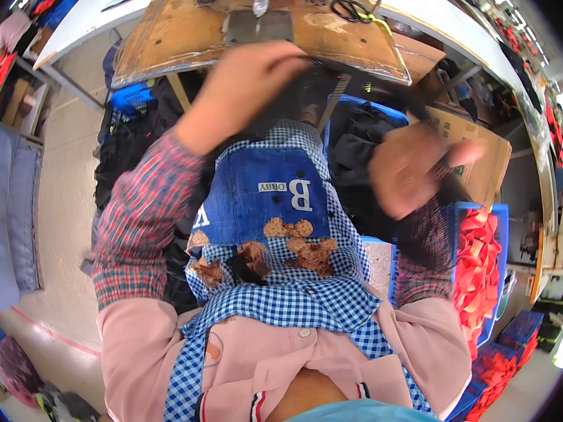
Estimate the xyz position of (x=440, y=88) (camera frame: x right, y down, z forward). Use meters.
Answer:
(1.038, -0.786, 0.942)

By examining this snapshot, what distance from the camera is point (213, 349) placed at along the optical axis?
0.545ft

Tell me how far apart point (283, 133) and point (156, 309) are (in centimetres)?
37.7

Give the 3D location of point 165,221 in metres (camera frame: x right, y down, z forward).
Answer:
(-0.129, 0.012, 0.215)

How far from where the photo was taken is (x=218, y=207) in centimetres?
40.6

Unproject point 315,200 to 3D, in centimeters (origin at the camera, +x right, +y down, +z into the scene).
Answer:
(6.8, -2.0, 43.0)

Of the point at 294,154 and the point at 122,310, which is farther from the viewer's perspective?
the point at 294,154

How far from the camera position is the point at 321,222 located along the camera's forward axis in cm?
43.2

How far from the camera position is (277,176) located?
42.2cm

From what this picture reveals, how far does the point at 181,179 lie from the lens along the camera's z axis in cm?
18.8

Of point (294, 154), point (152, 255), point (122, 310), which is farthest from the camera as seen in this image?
point (294, 154)

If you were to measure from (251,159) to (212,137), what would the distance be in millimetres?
227

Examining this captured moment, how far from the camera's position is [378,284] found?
1096 millimetres

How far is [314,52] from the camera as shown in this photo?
31.1cm

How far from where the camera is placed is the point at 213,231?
0.421m

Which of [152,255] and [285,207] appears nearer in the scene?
[152,255]

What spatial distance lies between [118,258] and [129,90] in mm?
980

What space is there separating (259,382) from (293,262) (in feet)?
0.846

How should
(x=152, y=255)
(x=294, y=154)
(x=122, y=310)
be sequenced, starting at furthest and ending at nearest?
1. (x=294, y=154)
2. (x=152, y=255)
3. (x=122, y=310)

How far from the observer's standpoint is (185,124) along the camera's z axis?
167 mm

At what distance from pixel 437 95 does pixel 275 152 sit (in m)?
1.303

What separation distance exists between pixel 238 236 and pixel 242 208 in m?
0.053
